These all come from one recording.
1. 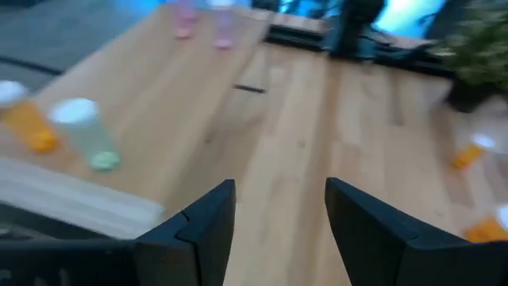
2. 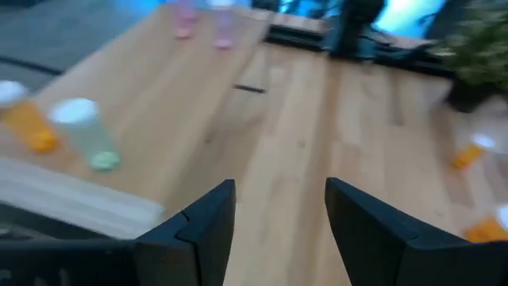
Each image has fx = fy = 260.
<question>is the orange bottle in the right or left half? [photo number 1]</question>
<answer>left</answer>
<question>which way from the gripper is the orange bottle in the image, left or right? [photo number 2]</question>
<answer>left</answer>
